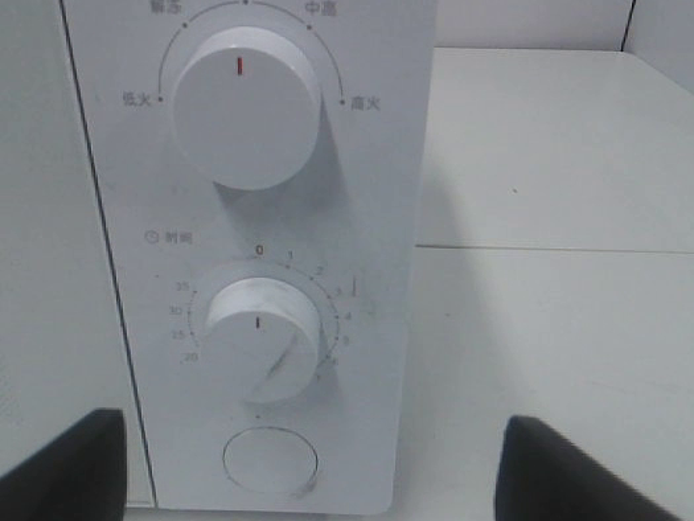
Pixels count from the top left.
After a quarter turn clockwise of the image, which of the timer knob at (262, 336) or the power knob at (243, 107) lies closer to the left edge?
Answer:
the timer knob
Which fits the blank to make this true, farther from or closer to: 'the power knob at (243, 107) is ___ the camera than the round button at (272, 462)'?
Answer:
closer to
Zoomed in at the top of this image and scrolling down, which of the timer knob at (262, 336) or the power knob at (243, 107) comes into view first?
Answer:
the power knob
